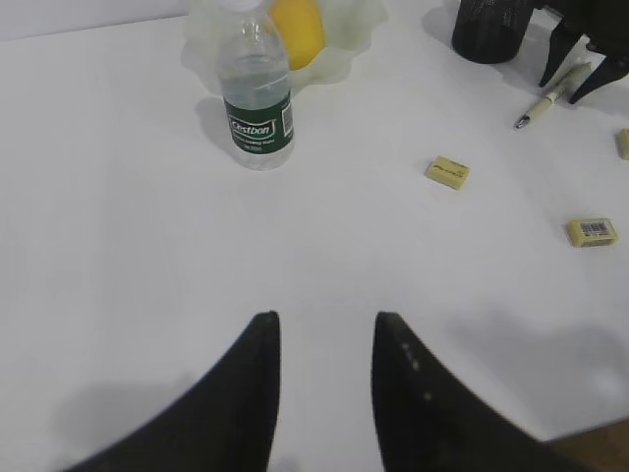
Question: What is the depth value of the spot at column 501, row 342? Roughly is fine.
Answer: I'd say 36cm.

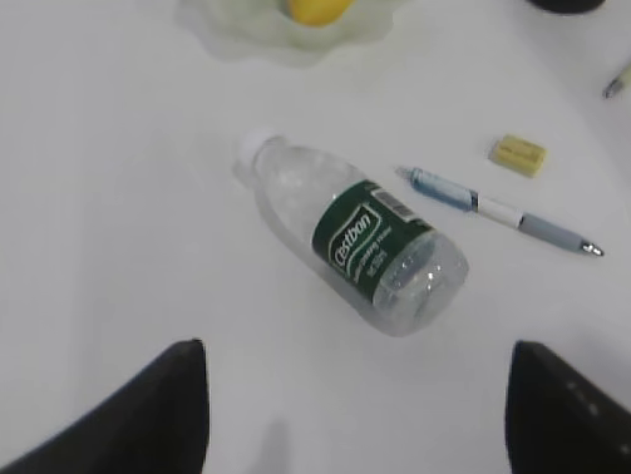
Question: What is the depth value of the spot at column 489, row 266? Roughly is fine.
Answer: I'd say 40cm.

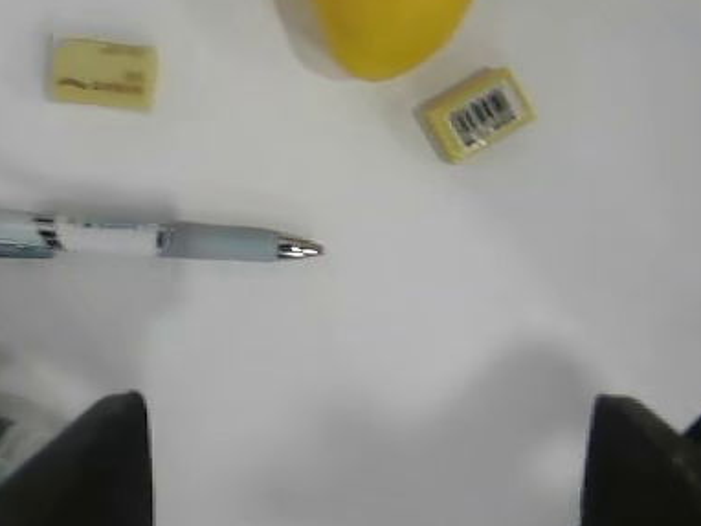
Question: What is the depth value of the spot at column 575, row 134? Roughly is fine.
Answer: I'd say 32cm.

